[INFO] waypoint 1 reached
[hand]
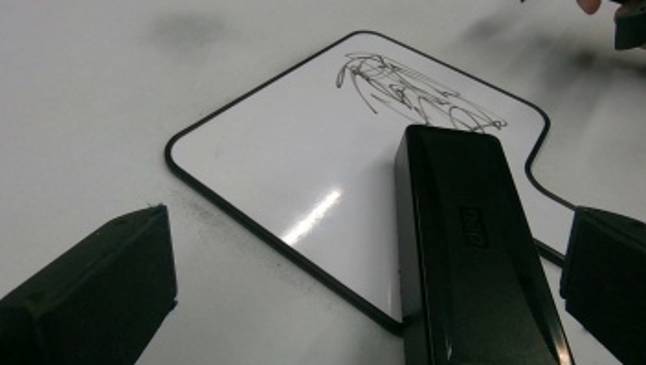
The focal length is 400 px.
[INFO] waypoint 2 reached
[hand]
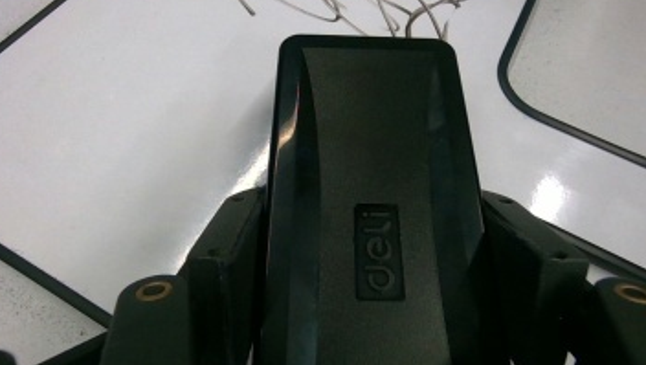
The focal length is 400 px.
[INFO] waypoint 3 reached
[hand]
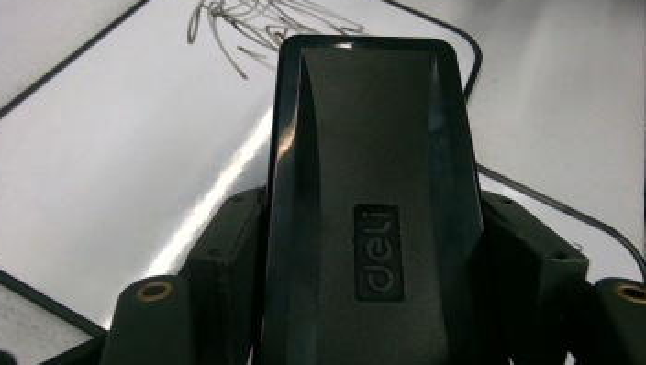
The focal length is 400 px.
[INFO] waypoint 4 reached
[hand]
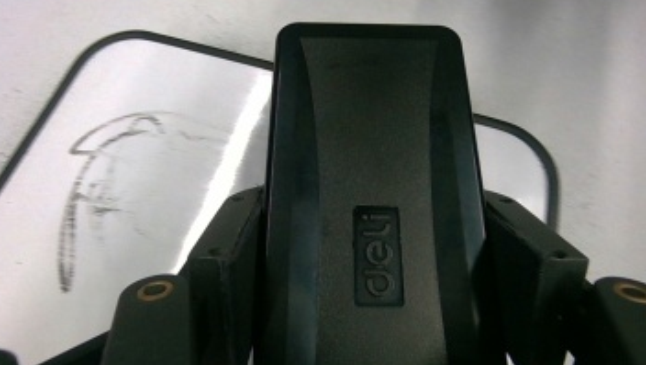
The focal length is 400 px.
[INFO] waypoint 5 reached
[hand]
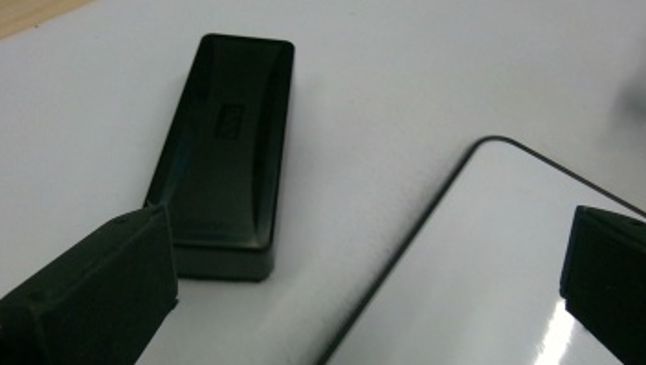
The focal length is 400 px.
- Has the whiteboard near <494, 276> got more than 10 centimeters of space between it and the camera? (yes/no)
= yes
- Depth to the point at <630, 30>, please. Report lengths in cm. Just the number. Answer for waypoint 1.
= 22.8
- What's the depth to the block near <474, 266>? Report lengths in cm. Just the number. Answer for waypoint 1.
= 14.4
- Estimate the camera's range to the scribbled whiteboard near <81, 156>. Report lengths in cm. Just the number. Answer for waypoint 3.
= 15.1
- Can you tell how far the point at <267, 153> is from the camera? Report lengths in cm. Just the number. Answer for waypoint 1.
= 21.5
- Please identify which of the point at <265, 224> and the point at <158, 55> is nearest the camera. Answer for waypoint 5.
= point at <265, 224>
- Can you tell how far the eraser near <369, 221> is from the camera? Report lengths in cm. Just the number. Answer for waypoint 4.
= 7.8
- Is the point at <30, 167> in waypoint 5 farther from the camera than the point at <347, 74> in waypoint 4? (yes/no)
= yes
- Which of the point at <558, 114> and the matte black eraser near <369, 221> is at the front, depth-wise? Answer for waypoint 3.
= matte black eraser near <369, 221>
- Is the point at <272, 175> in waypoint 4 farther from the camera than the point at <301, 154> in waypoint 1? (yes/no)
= no
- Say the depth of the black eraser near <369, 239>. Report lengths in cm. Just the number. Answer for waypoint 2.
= 7.6
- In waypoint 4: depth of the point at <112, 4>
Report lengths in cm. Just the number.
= 15.4
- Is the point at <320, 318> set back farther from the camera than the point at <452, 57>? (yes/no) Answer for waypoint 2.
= no
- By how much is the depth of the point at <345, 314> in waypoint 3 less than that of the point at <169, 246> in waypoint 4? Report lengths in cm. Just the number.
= 4.3
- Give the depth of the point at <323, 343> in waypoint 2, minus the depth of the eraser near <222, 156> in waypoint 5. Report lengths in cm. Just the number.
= -9.7
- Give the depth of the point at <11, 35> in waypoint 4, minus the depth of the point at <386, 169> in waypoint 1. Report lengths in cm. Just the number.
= -6.8
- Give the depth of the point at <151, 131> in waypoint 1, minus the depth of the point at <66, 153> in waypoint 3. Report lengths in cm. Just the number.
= 7.2
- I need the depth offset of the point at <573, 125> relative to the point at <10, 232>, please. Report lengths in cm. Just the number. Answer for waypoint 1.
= 10.4
